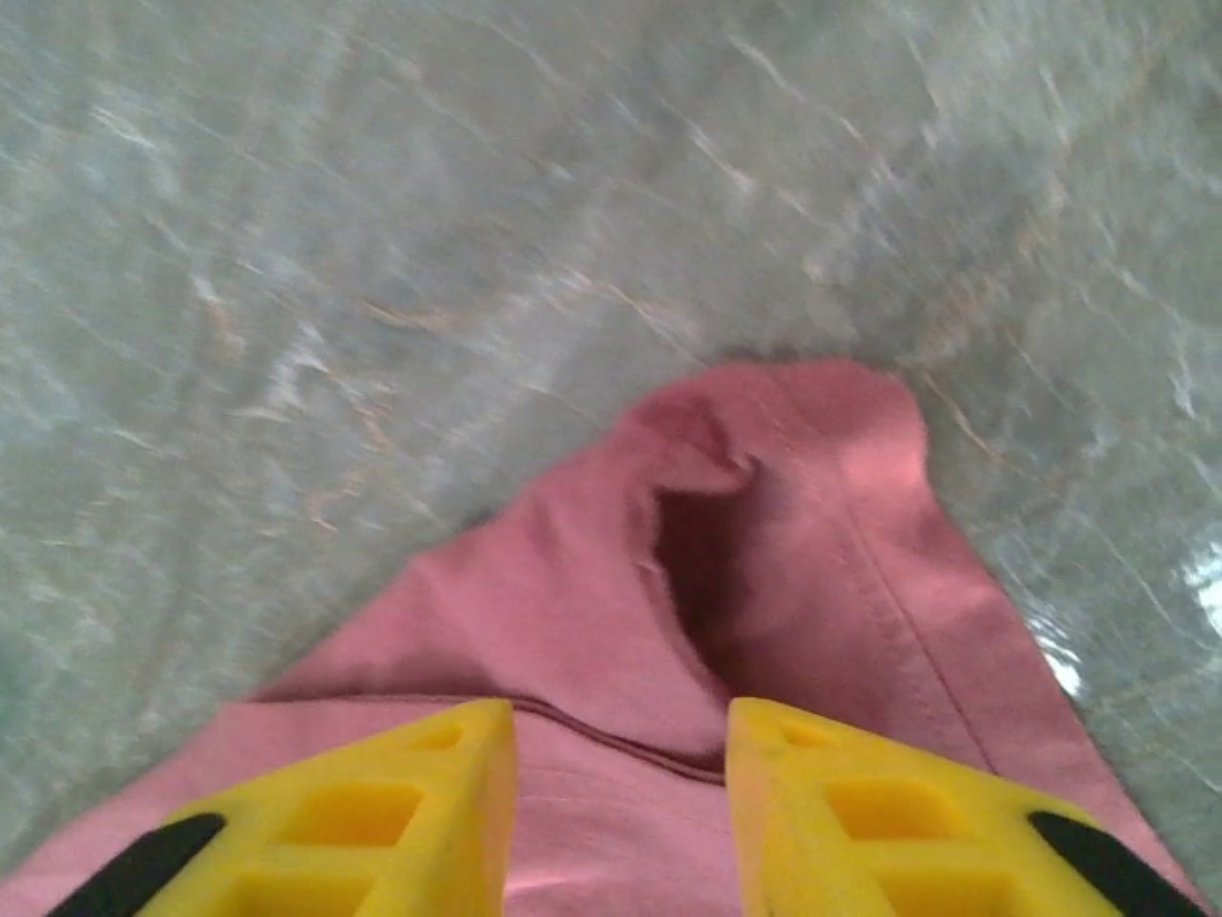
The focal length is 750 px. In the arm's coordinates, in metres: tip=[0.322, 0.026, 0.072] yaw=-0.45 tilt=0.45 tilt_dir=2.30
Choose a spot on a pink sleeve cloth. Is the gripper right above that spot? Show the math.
Pink sleeve cloth: at (749, 539)
Going straight down, the gripper lands at: (727, 579)
Offset right in the picture ≈ 0.004 m
Offset up in the picture ≈ 0.010 m
Picture right, in the arm's axes = (cos(yaw), sin(yaw)) = (cos(-0.45), sin(-0.45)) = (0.900, -0.435)
Picture up, in the arm's axes = (-sin(yaw), cos(yaw)) = (0.435, 0.900)
Move = offset right × picture right + offset up × picture up = 0.004 × (0.900, -0.435) + 0.010 × (0.435, 0.900) = (0.008, 0.007) m
Target = tip + move = (0.322, 0.026) + (0.008, 0.007) = (0.330, 0.033) m
Distance to move = √(0.008² + 0.007²) = 0.011 m
Lined up (within 0.02 m)? 0.011 < 0.02, so yes
